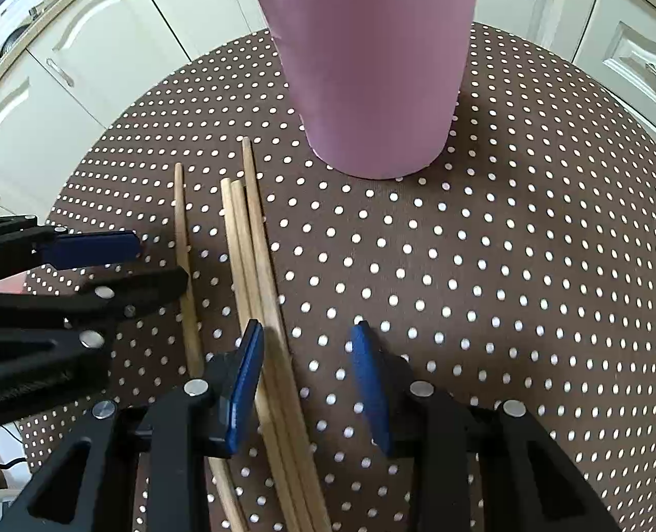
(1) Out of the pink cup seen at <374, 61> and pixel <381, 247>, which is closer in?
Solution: The pink cup seen at <374, 61>.
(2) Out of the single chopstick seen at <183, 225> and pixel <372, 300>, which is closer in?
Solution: Pixel <372, 300>.
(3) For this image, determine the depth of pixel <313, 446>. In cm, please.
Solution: 11.2 cm.
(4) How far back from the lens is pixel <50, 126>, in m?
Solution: 0.605 m.
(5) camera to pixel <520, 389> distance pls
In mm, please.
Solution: 106 mm.
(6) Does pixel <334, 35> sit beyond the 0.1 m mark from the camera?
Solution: No.
